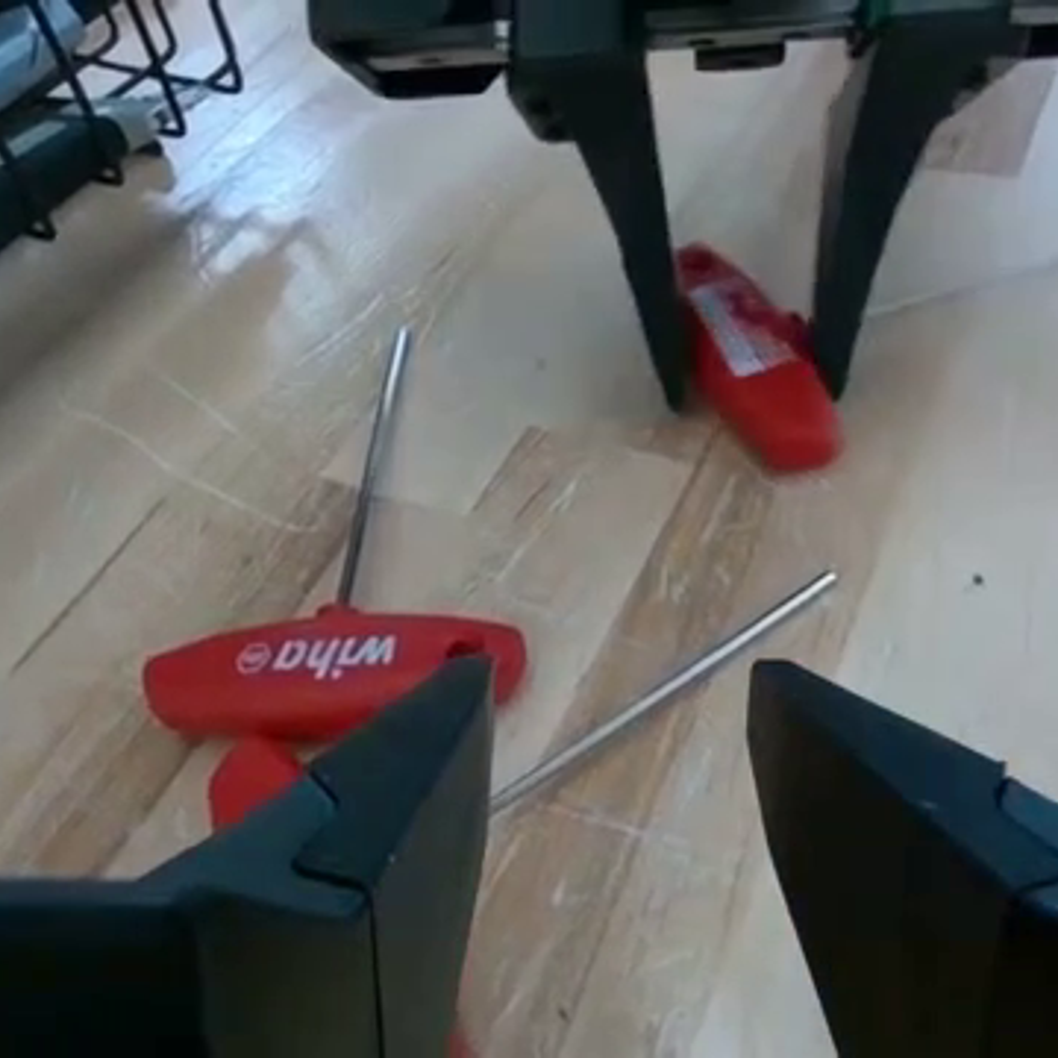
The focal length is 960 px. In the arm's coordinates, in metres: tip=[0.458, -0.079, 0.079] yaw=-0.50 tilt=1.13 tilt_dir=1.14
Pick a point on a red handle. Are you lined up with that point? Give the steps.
Red handle: pixel (753, 360)
Going straight down, the gripper lands at: (657, 930)
Gap right in the image ≈ 0.034 m
Gap up in the image ≈ 0.117 m
Image right, in the arm's axes = (cos(yaw), sin(yaw)) = (cos(-0.50), sin(-0.50)) = (0.878, -0.479)
Image up, in the arm's axes = (-sin(yaw), cos(yaw)) = (0.479, 0.878)
Move = gap right * image right + gap up * image up = 0.034 * (0.878, -0.479) + 0.117 * (0.479, 0.878) = (0.086, 0.086) m
Target = tip + move = (0.458, -0.079) + (0.086, 0.086) = (0.544, 0.007) m
Length of the move = sqrt(0.086^2 + 0.086^2) = 0.122 m
Lined up (within 0.02 m)? 0.122 >= 0.02, so no
